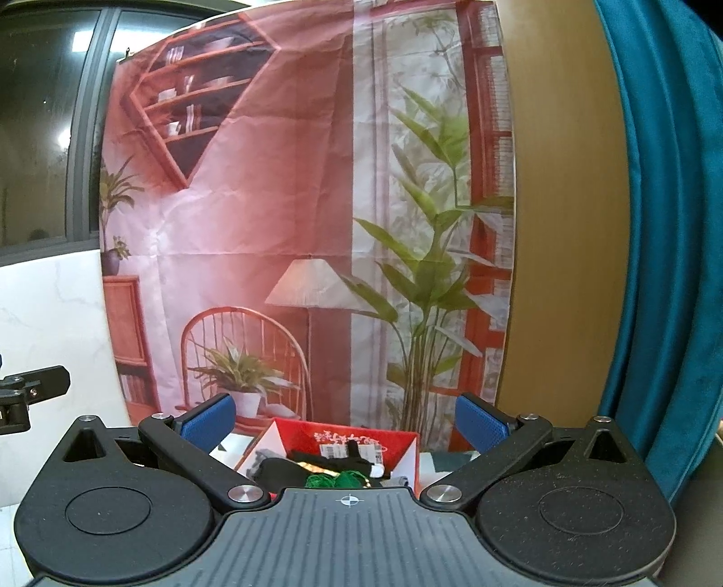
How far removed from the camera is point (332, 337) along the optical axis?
829 millimetres

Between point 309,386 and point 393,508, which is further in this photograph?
point 309,386

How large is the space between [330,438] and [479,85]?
86.8 cm

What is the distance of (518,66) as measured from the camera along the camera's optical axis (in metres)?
0.582

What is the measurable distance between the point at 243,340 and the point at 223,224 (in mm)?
308

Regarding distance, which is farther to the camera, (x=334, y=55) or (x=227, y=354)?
(x=227, y=354)

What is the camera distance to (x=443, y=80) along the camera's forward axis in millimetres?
637

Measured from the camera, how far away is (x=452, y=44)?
23.76 inches

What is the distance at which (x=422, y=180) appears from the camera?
70.8 cm

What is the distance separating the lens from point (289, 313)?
32.77 inches

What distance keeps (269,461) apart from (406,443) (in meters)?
0.261

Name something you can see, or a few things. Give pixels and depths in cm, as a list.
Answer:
- red box (356, 437): 63.3 cm

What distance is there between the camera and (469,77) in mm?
623

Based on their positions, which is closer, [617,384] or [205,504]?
[205,504]

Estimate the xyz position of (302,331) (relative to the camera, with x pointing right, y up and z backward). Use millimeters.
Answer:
(-107, -35, -838)

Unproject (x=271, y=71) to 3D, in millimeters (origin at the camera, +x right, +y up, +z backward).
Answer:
(-189, 627, -685)

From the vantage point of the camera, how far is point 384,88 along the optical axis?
0.665 meters

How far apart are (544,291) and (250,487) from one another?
0.804 metres
